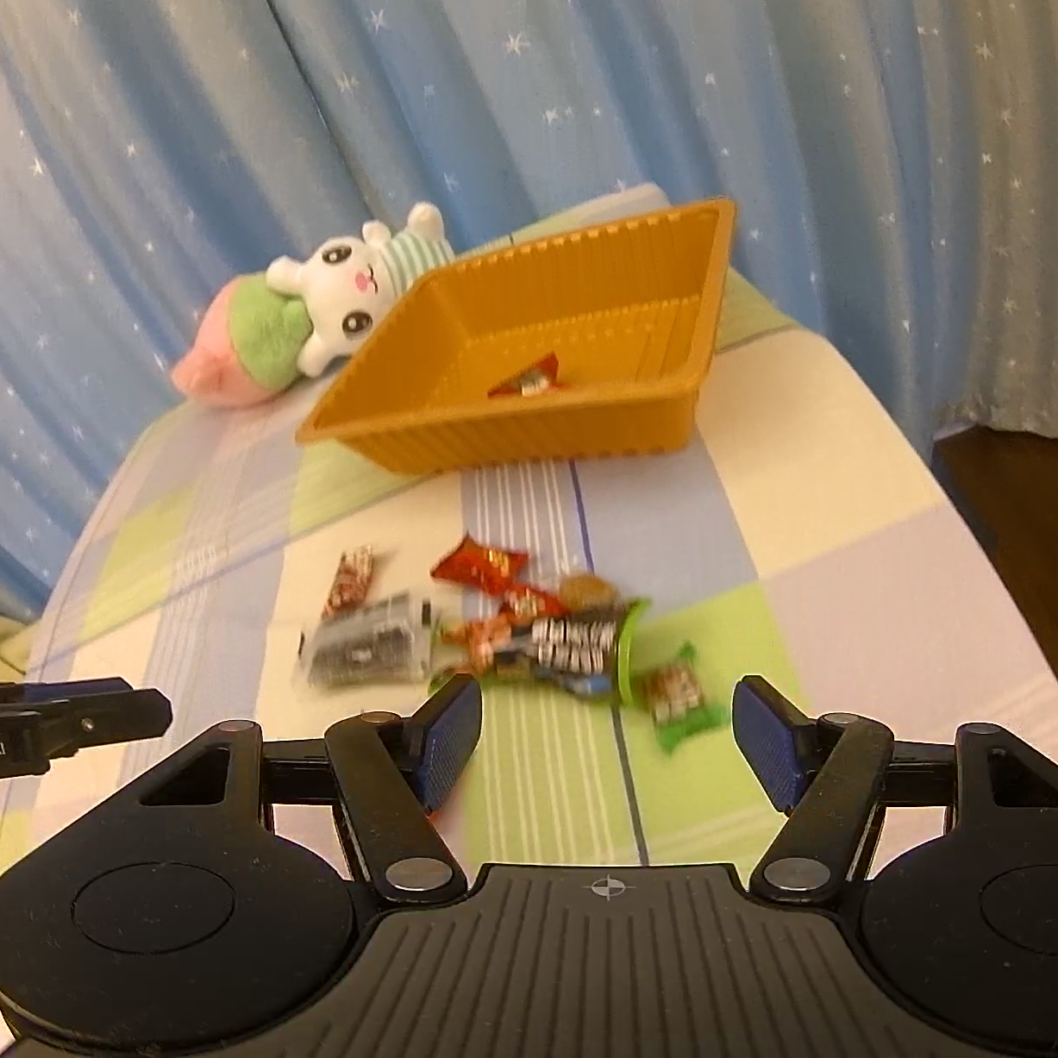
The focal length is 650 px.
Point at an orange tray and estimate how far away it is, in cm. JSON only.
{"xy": [625, 297], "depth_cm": 46.4}
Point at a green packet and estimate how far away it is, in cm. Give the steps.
Pixel: (668, 690)
Edge pixels: (660, 665), (695, 733)
Size in the image = sqrt((695 - 660)**2 + (733 - 665)**2) = 76 px
Physical size ~ 3.1 cm
Depth = focal length * physical size / size in the image = 650 * 3.1 / 76 = 26.5 cm
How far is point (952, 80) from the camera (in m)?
0.691
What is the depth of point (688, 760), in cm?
24.0
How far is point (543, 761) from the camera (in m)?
0.261
